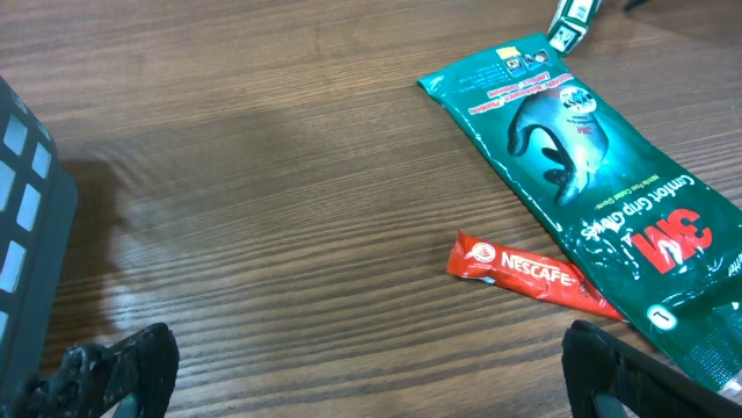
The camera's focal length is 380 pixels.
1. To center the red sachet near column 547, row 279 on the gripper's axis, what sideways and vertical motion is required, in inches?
The alignment correction needed for the red sachet near column 547, row 279 in the gripper's own frame is 4.5 in to the right and 3.0 in down.
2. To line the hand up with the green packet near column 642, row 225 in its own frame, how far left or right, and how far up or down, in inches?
Move the gripper 7.5 in to the right and 2.1 in down.
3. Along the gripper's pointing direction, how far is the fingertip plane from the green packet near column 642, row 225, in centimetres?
Around 16.0 cm forward.
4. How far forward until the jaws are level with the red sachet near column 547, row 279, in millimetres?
I'd say 129 mm.
